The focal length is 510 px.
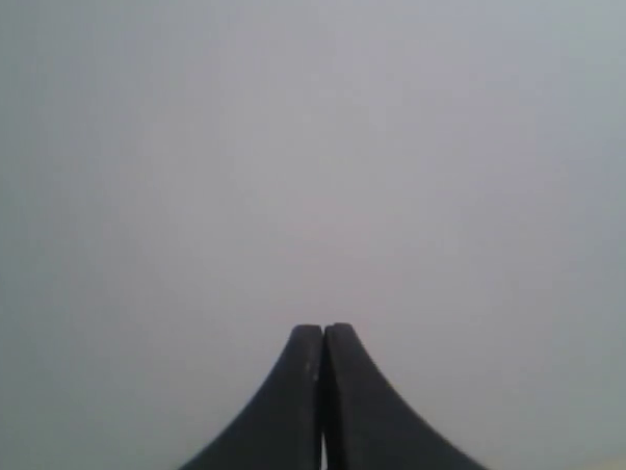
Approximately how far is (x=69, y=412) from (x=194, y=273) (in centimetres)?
25.9

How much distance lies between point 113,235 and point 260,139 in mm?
213

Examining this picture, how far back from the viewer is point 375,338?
0.645 meters

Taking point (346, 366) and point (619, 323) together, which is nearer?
point (346, 366)

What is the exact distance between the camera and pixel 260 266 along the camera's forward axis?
0.630 meters

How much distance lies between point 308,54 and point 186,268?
0.962 ft

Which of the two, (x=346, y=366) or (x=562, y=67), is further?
(x=562, y=67)

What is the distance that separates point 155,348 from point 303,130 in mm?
335

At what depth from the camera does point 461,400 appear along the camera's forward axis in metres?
0.658

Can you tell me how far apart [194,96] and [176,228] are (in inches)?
6.19

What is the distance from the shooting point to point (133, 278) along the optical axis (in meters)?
0.641

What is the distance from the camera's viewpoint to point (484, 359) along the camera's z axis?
0.646 m

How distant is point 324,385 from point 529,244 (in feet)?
1.886

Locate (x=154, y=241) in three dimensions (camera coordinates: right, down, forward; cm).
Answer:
(-19.2, 0.8, 62.5)

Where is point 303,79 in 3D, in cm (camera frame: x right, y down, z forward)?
(-1.1, -17.6, 57.5)

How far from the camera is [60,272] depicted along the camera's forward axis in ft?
2.103

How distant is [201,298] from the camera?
643 mm

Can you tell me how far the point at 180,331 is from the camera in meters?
0.655

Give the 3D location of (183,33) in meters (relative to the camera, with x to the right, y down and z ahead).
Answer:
(-0.144, -0.223, 0.567)

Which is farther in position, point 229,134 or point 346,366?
point 229,134

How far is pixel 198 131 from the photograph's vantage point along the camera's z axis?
1.953ft
